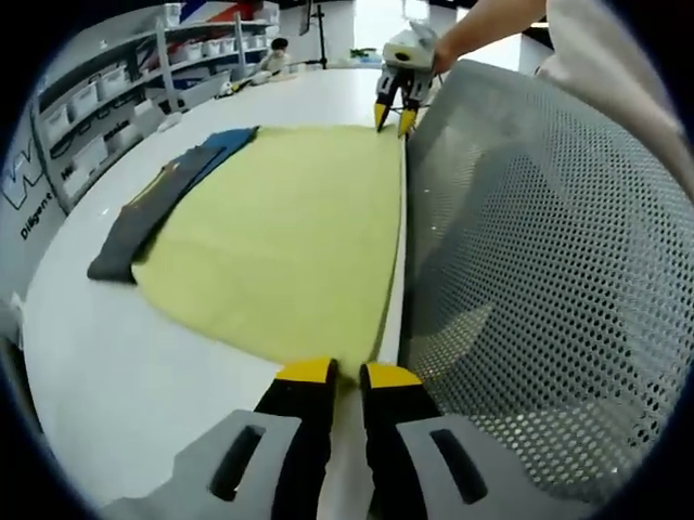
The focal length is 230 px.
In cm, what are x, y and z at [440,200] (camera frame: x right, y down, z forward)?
(7.4, -4.8, 17.7)

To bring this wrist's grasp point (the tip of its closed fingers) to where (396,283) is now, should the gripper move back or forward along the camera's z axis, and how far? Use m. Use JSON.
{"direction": "forward", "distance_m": 0.038}

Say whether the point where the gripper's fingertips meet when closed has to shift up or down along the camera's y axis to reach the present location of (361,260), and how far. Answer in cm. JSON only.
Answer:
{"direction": "up", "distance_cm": 4.9}

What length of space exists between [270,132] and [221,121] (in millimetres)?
297

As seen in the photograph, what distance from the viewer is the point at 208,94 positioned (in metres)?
1.046

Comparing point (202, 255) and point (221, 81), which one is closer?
point (202, 255)

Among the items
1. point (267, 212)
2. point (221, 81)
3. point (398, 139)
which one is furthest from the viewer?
point (221, 81)

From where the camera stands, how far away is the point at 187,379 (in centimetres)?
10.9

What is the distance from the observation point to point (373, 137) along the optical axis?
0.320 m

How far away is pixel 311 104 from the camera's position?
1.599ft

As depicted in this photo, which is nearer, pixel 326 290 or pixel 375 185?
pixel 326 290

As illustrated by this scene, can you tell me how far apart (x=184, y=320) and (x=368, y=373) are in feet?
0.459

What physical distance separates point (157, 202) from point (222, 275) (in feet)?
0.699

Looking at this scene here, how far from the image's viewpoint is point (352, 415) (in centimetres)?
10.6

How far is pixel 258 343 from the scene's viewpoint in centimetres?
13.1

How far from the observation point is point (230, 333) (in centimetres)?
13.4

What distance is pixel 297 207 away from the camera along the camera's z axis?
211 millimetres

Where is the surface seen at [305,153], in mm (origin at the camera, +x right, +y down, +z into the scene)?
(-63, -144, 286)

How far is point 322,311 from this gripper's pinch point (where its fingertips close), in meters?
0.032

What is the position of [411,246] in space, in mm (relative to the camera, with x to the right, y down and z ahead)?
(51, -11, 191)

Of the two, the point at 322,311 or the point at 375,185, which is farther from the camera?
the point at 375,185

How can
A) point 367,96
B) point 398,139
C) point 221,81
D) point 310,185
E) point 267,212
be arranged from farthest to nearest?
point 221,81 > point 367,96 > point 398,139 > point 310,185 > point 267,212

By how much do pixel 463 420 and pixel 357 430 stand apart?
7.2cm

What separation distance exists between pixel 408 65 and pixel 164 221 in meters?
0.413

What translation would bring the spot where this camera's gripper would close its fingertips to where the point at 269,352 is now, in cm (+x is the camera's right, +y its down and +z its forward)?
(-4.8, 0.7, 0.3)

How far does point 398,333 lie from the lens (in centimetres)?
13.9

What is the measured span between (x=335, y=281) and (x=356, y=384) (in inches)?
2.83
